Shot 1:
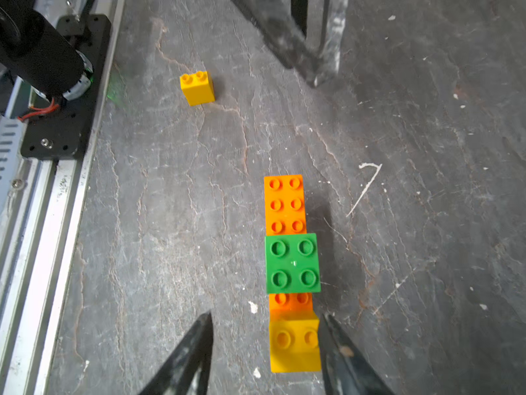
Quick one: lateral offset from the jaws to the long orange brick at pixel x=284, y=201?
1.1 centimetres right
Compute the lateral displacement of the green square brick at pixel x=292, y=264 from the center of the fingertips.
1.3 centimetres right
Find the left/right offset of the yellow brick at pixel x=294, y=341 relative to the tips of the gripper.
1.4 centimetres right
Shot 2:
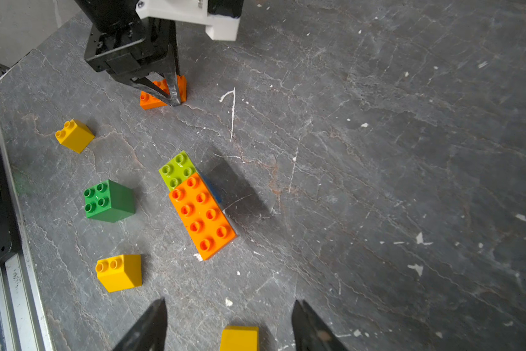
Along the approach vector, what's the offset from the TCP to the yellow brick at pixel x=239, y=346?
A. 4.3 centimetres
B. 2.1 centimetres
A
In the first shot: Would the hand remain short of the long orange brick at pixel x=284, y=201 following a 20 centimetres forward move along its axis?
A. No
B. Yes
A
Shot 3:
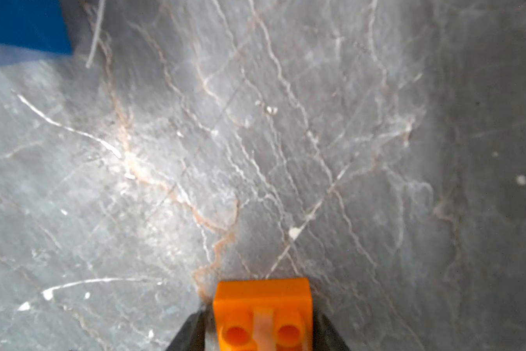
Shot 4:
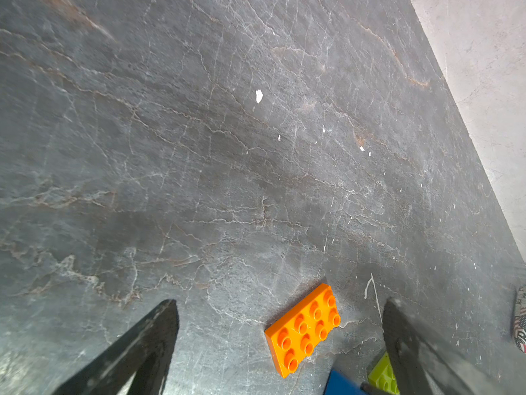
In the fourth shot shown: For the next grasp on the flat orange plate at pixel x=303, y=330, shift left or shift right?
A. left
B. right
B
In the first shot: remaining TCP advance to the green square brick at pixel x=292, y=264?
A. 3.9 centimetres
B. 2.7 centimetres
A
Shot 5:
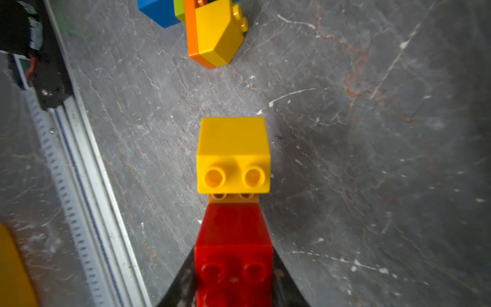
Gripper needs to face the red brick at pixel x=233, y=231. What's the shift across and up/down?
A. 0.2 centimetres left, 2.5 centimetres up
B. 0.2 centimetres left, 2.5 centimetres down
A
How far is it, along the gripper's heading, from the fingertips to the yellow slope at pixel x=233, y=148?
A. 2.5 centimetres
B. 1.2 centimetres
B
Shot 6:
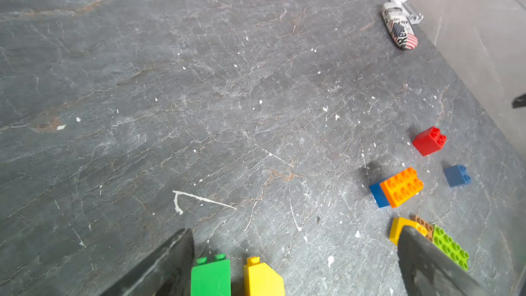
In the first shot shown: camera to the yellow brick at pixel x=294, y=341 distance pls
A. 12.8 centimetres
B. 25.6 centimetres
A
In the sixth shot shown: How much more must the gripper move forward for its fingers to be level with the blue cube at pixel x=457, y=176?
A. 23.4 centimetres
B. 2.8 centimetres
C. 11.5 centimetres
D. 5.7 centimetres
A
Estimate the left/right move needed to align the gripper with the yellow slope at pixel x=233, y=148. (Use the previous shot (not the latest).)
0.2 centimetres left
